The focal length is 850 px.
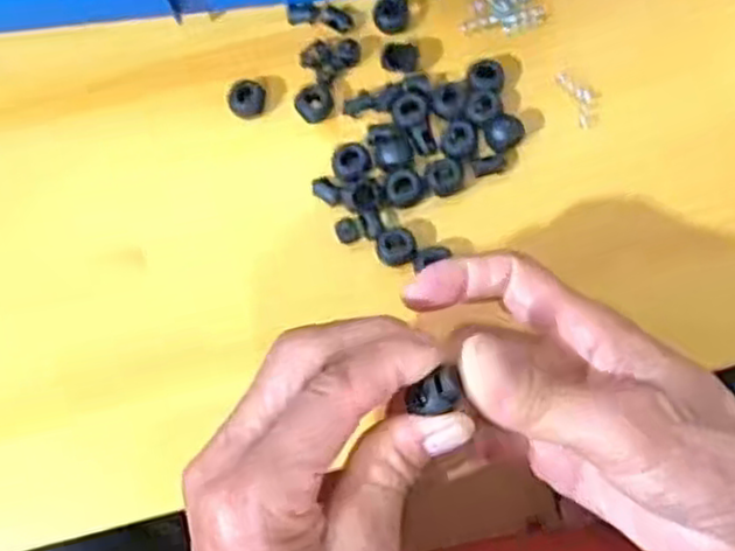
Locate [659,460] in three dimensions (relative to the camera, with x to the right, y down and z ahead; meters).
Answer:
(0.086, 0.054, 0.248)

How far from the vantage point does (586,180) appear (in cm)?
36.5

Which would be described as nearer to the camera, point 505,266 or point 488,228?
point 505,266

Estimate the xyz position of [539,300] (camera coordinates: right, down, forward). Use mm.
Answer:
(59, 8, 288)

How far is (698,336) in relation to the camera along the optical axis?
34.1cm

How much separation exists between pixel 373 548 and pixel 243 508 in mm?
43

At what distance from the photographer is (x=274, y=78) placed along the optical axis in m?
0.387

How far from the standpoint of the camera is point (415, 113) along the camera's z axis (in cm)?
36.9

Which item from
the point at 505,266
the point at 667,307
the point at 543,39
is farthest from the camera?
the point at 543,39

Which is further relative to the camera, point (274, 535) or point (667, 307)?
point (667, 307)

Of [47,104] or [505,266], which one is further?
[47,104]

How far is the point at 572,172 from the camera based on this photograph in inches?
14.44

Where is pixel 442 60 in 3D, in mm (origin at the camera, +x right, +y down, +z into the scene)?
(34, -97, 381)

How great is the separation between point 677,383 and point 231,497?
5.41 inches

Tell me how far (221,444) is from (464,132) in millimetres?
179

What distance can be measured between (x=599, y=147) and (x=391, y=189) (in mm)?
93

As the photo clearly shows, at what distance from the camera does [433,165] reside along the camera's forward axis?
1.196 feet

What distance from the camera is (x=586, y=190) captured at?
14.34 inches

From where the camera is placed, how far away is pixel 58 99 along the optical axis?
0.416 meters

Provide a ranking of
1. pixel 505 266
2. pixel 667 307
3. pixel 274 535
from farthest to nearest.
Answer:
pixel 667 307 → pixel 505 266 → pixel 274 535

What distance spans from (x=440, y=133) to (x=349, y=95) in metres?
0.046

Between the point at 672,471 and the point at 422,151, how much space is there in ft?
0.572

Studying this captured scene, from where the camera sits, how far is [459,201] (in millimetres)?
365
